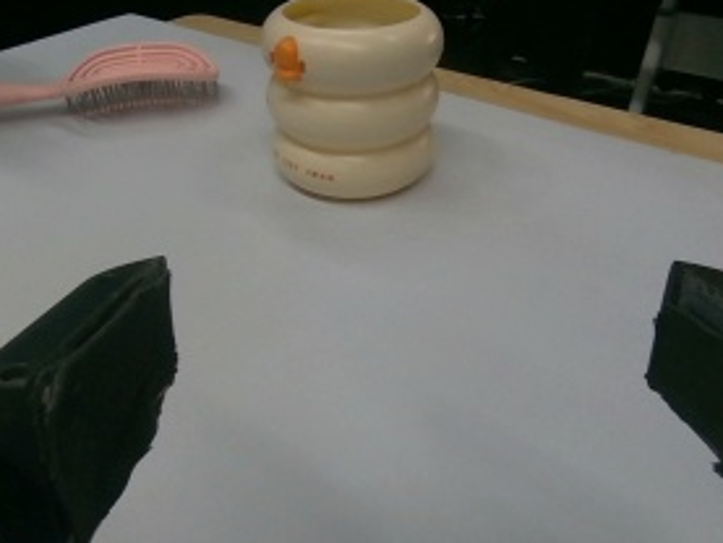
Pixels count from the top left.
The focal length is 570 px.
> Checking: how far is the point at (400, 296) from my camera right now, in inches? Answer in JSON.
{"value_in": 10.8}
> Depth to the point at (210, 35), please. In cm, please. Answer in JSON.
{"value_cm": 59.2}
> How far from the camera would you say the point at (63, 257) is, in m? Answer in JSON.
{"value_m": 0.300}
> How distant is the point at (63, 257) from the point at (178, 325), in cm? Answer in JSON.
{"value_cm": 9.0}
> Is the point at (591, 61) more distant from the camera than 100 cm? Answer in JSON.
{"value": true}
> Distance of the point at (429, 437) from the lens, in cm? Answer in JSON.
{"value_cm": 21.5}
